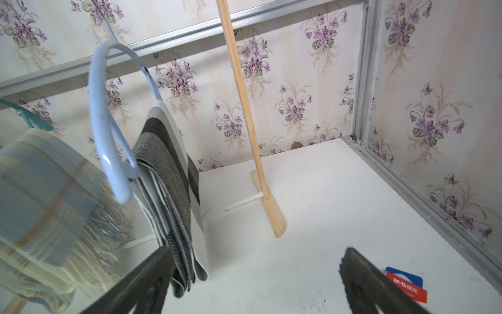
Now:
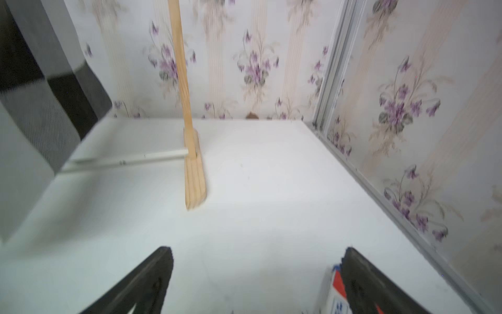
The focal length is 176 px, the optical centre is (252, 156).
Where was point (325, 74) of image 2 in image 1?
[355, 94]
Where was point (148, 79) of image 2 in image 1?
[217, 139]
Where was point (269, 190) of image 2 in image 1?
[327, 215]
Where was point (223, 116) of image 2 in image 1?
[273, 150]
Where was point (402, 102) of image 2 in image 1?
[431, 120]
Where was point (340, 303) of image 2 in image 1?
hidden
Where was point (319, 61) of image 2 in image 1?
[347, 87]
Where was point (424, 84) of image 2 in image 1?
[447, 107]
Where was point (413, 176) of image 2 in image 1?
[453, 183]
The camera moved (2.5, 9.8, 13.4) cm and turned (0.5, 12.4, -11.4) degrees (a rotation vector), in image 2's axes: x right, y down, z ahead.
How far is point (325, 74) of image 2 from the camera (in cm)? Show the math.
In image 1: (355, 94)
Lens distortion: small, but non-square pixels can throw off triangulation
Depth ≈ 51.7 cm
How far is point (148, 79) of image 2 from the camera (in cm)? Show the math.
In image 1: (217, 139)
Lens distortion: small, but non-square pixels can throw off triangulation
Depth ≈ 45.4 cm
